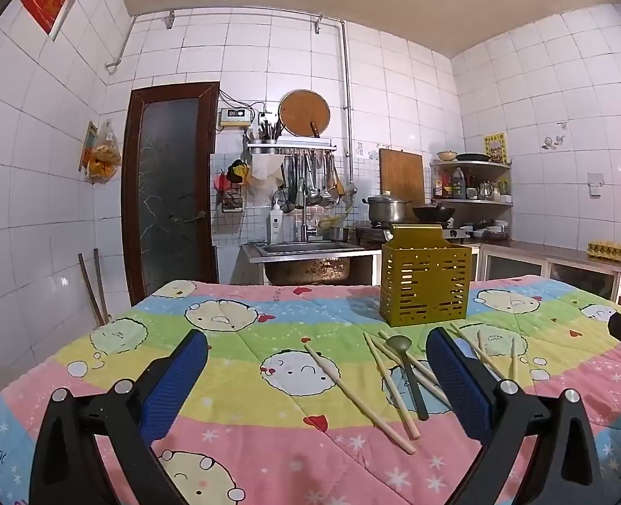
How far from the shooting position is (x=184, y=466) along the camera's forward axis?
0.138 metres

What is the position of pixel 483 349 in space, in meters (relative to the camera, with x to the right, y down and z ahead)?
(0.240, 0.134, 0.293)

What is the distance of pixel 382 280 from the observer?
469 millimetres

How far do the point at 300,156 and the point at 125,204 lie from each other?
3.989 ft

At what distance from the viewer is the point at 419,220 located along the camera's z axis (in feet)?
5.853

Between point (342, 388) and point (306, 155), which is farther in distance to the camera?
point (306, 155)

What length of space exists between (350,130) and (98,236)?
194.0 centimetres

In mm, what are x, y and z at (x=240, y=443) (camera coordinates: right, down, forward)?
(-60, 160, 175)

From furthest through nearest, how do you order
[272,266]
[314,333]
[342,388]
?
[272,266]
[314,333]
[342,388]

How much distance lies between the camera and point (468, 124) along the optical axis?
82.99 inches

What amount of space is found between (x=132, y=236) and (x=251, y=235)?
82.7 centimetres

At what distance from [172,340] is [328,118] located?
1806mm

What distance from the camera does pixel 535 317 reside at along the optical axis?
0.346 metres

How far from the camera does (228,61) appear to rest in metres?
1.478

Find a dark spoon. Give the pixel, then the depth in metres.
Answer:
(408, 375), 0.266 metres

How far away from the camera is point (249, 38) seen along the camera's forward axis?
148.5 centimetres

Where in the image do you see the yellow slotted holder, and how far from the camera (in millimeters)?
[425, 284], 408 millimeters

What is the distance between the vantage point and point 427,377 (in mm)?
261

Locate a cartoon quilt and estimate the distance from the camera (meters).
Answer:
(247, 465), 0.152 meters

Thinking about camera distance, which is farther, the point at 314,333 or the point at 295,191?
the point at 295,191
